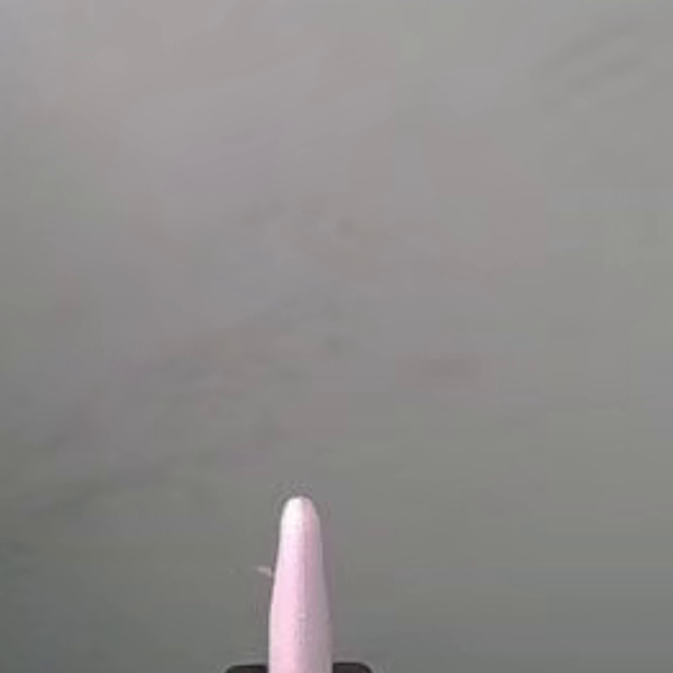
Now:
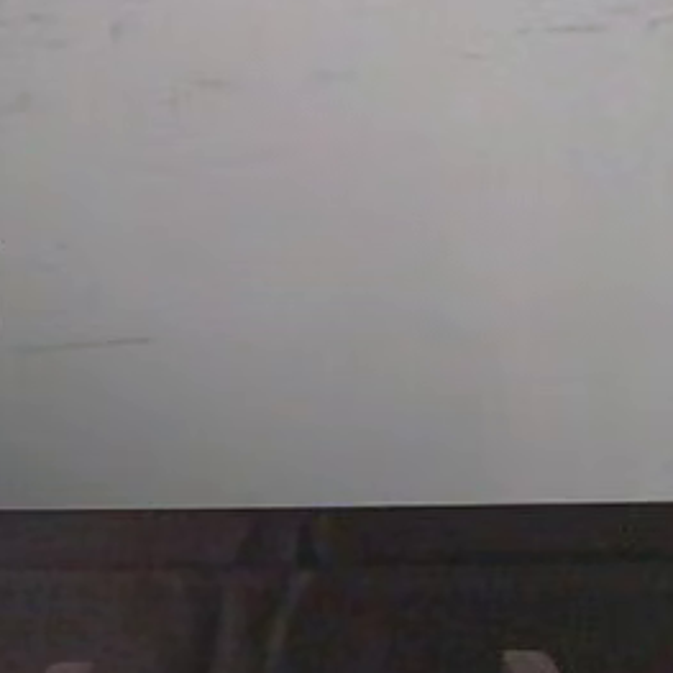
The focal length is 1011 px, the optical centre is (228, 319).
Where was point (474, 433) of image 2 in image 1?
out of view
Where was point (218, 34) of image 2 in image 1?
[430, 324]
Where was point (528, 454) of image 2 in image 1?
out of view
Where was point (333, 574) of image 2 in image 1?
out of view
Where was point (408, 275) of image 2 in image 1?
out of view
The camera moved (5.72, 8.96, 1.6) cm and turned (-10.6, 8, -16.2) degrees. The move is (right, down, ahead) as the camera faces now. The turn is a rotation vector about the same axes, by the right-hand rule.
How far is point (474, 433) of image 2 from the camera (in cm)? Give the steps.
In image 1: out of view, so can't triangulate
Depth by eye ≈ 72.9 cm
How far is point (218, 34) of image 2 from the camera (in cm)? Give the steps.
In image 1: (430, 324)
Lens distortion: small
Without the rotation = (430, 324) rotated by (10.6, -8, 16.2) degrees = (306, 175)
Shift in y = 175 - 34 = 141 px
Pixels from centre = 175 - 319 = -144 px
Depth = (focal length · move down - pixels from centre · move ahead) / shift = (1011 · 8.96 - (-144) · 1.6) / 141 = (9058.56 - (-230.4)) / 141 = 9288.96 / 141 = 65.9 cm
